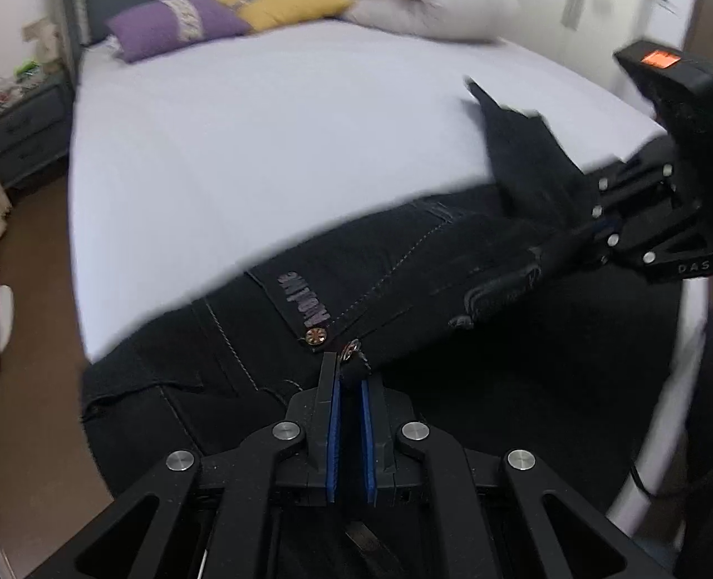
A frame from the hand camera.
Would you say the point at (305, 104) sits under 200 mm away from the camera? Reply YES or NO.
NO
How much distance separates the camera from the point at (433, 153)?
41.6 cm
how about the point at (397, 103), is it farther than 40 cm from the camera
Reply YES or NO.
YES
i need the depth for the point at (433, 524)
4.9 cm
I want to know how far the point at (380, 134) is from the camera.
43.1 cm
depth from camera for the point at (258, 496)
5.5 cm
